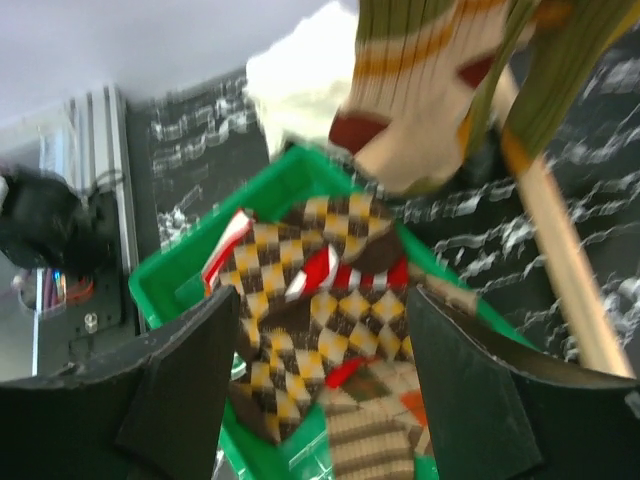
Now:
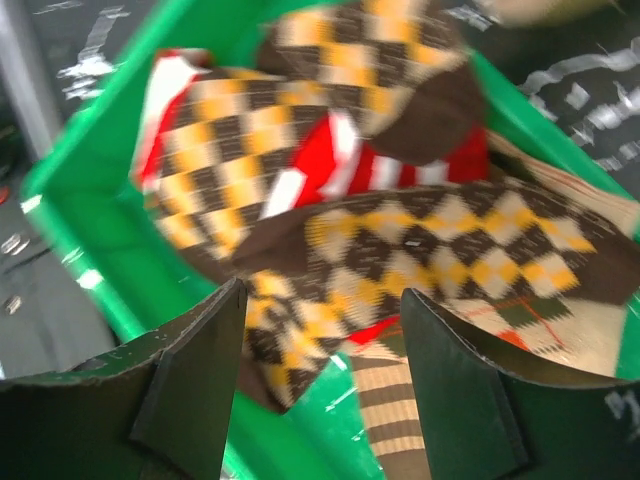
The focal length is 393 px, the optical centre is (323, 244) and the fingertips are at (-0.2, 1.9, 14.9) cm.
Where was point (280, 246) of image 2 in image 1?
[292, 311]
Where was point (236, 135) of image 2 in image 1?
[270, 253]
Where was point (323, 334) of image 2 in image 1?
[309, 375]
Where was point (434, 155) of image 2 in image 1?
[379, 271]
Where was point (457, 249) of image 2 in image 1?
[394, 326]
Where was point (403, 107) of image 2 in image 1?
[364, 247]
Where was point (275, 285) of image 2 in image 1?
[283, 342]
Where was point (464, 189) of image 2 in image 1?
[396, 290]
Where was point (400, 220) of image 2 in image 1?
[361, 304]
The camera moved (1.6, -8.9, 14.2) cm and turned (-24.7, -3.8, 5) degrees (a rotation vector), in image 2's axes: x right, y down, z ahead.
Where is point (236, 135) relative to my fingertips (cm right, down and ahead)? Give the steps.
Match in image 1: (270, 253)
Lens distortion: small
Corrected for the turn = (270, 253) rotated by (24.7, 3.8, -5) degrees = (286, 79)
Disparity in y = 79 − 135 = -56 px
Pixels from centre = 79 − 244 = -165 px
Depth = (focal length × move down − pixels from centre × move ahead) / disparity = (393 × (-8.9) − (-165) × 14.2) / (-56) = (-3497.7 − (-2343)) / (-56) = -1154.7 / (-56) = 20.6 cm
Right of the camera = (x − centre x) × depth / focal length = (236 − 323) × 20.6 / 393 = -4.6 cm
Down from the camera = (y − centre y) × depth / focal length = (135 − 244) × 20.6 / 393 = -5.7 cm
Offset = (right, down, depth) − fingertips = (-4.6, -5.7, 20.6) − (-0.2, 1.9, 14.9) = (-4.4, -7.6, 5.7) cm
If I closed now, would that point be between the fingertips? no
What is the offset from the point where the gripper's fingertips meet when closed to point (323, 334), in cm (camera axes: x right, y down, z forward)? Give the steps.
Match in image 1: (309, 375)
Lens distortion: small
Corrected for the turn = (309, 375) rotated by (24.7, 3.8, -5) degrees = (339, 201)
Disparity in y = 201 − 334 = -133 px
Pixels from centre = 201 − 244 = -43 px
Depth = (focal length × move down − pixels from centre × move ahead) / disparity = (393 × (-8.9) − (-43) × 14.2) / (-133) = (-3497.7 − (-610.6)) / (-133) = -2887.1 / (-133) = 21.7 cm
Right of the camera = (x − centre x) × depth / focal length = (323 − 323) × 21.7 / 393 = 0.0 cm
Down from the camera = (y − centre y) × depth / focal length = (334 − 244) × 21.7 / 393 = 5.0 cm
Offset = (right, down, depth) − fingertips = (0.0, 5.0, 21.7) − (-0.2, 1.9, 14.9) = (0.2, 3.1, 6.8) cm
If I closed now, would that point be between the fingertips? no
